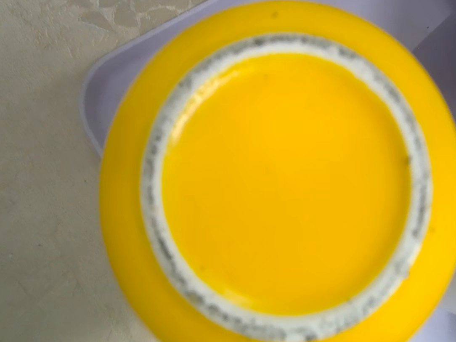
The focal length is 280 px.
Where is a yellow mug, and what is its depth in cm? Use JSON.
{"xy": [282, 187], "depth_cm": 5.3}
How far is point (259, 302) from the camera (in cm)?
5.1
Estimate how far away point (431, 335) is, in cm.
19.0
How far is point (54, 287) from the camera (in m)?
0.171
